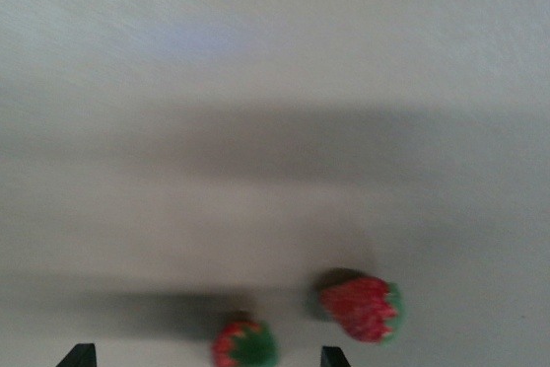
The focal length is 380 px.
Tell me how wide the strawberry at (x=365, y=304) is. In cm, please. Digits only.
3.4
